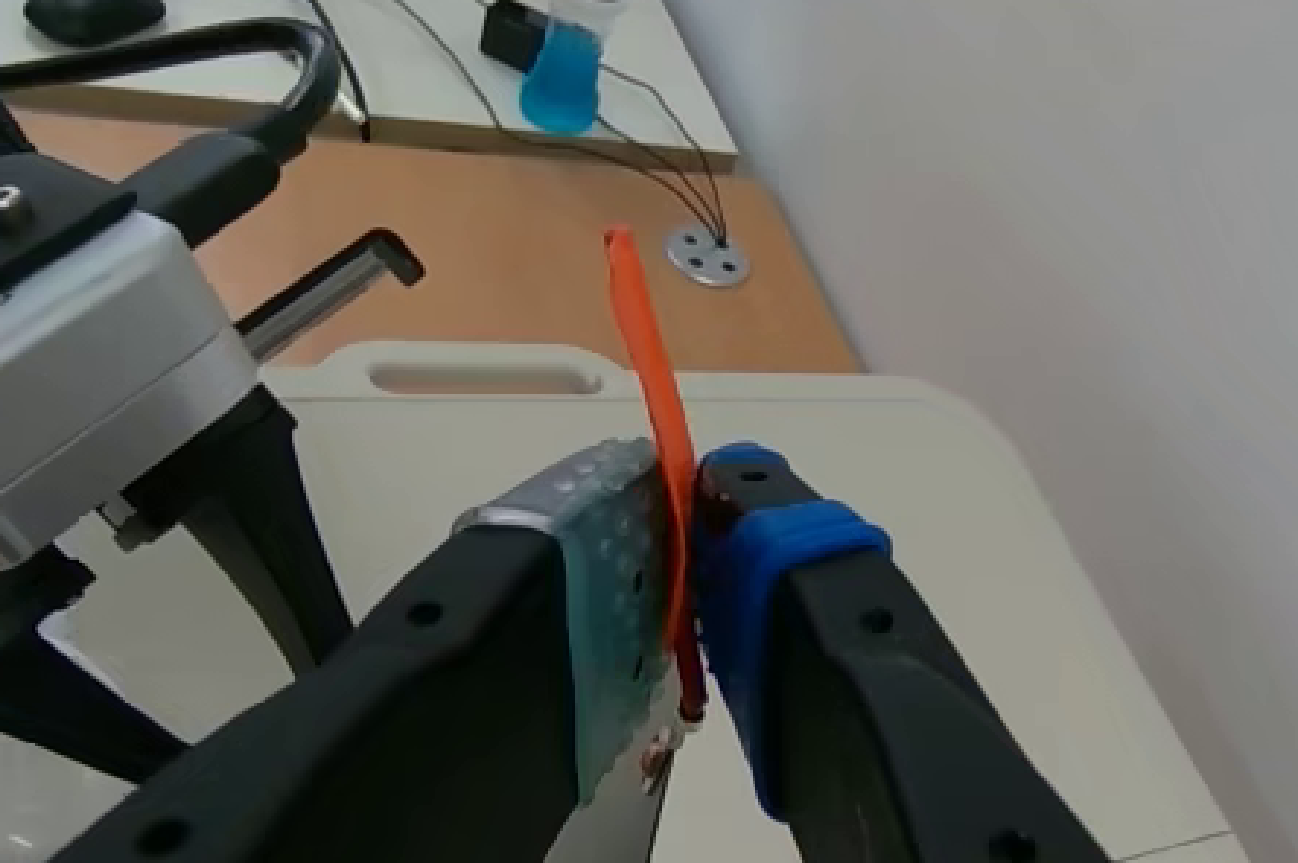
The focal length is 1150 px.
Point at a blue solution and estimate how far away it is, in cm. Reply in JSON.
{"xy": [561, 83], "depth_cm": 98.5}
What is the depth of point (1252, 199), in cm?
62.9
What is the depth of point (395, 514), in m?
0.443
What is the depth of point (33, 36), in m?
0.836
